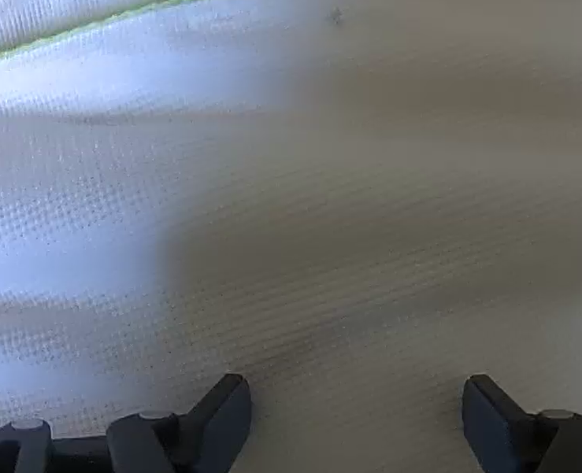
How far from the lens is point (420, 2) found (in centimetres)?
20.8

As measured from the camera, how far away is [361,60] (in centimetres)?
19.4

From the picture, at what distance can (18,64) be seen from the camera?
194 mm

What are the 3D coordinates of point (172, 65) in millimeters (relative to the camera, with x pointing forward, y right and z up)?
(193, -41, 58)

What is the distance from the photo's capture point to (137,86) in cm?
19.0

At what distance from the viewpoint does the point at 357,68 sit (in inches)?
7.58

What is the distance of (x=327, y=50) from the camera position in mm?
196

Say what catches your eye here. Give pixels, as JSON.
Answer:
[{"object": "white waffle-knit baby shirt", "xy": [344, 175]}]

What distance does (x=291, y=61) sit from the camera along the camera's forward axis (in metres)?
0.193

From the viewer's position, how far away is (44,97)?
0.618ft
